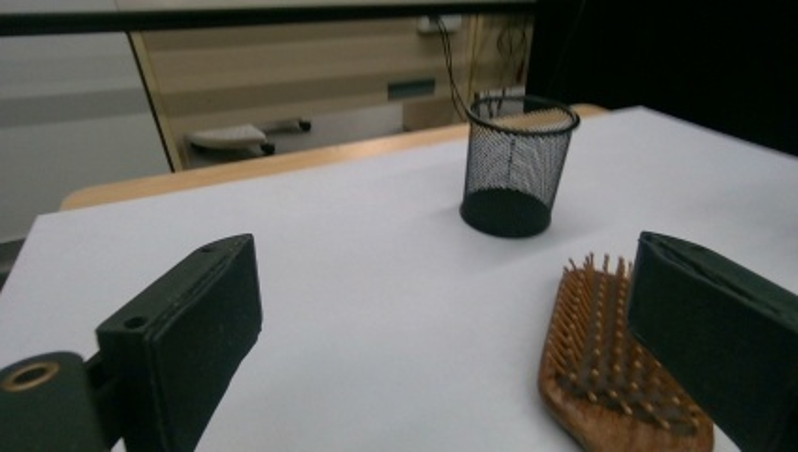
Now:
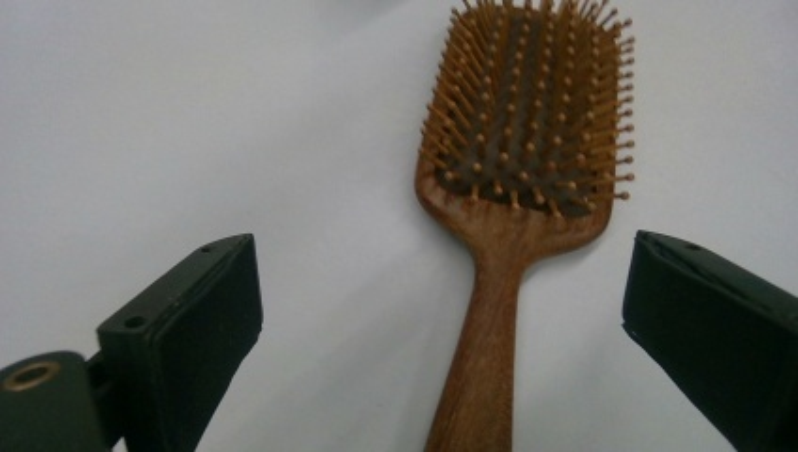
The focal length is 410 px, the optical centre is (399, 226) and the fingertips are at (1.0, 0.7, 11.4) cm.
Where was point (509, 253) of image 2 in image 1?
out of view
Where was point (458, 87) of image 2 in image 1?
[575, 315]
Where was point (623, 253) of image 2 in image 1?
out of view
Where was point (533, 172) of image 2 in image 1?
[639, 386]
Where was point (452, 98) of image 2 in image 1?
[569, 323]
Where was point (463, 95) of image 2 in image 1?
[579, 322]
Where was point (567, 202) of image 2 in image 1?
[671, 420]
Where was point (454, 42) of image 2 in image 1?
[568, 288]
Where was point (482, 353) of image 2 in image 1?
out of view
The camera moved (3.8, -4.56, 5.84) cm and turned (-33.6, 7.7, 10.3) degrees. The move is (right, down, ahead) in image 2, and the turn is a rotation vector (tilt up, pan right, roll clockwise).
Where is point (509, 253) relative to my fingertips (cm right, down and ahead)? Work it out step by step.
In image 1: out of view, so can't triangulate
Depth ≈ 16.0 cm
Right of the camera = (x − centre x) × depth ÷ focal length = (509 − 399) × 16.0 ÷ 410 = 4.3 cm
Down from the camera = (y − centre y) × depth ÷ focal length = (253 − 226) × 16.0 ÷ 410 = 1.1 cm
From the fingertips = (right, down, depth) − fingertips = (4.3, 1.1, 16.0) − (1.0, 0.7, 11.4) = (3.3, 0.4, 4.6) cm
Would closing now pinch that exact spot? no
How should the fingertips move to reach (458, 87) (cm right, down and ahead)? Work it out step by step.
In image 1: (575, 315)
Lens distortion: small
With the camera's turn undone = (575, 315) rotated by (33.6, -7.7, -10.3) degrees = (512, 38)
Shift in x = 512 − 458 = 54 px
Pixels from centre = 512 − 399 = 113 px
Depth = (focal length × move right − pixels from centre × move ahead) ÷ shift = (410 × 3.8 − 113 × 5.84) ÷ 54 = (1558 − 659.92) ÷ 54 = 898.08 ÷ 54 = 16.6 cm
Right of the camera = (x − centre x) × depth ÷ focal length = (458 − 399) × 16.6 ÷ 410 = 2.4 cm
Down from the camera = (y − centre y) × depth ÷ focal length = (87 − 226) × 16.6 ÷ 410 = -5.6 cm
From the fingertips = (right, down, depth) − fingertips = (2.4, -5.6, 16.6) − (1.0, 0.7, 11.4) = (1.4, -6.3, 5.2) cm
Would closing now pinch that exact spot? no
